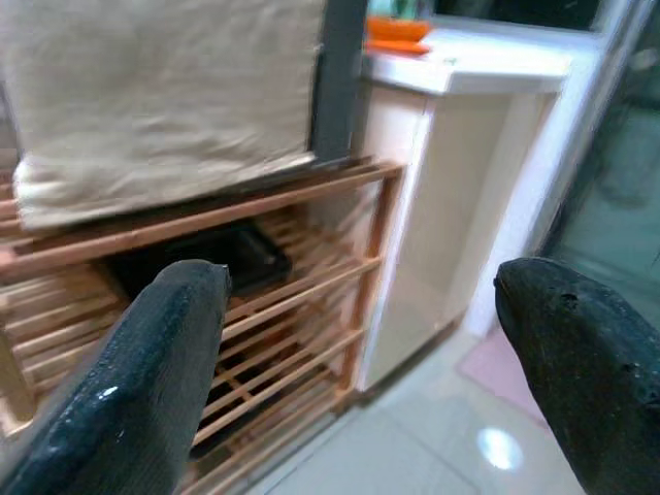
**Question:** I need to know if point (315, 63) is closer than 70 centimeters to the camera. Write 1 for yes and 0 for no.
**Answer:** 1

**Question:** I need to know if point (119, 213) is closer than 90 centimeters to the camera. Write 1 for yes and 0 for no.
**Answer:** 1

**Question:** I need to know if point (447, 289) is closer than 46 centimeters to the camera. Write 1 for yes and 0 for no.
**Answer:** 0

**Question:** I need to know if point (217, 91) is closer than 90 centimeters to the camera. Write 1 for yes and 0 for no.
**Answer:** 1

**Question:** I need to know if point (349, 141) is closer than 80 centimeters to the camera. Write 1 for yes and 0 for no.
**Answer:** 1

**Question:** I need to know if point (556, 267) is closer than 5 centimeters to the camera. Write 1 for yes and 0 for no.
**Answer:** 0

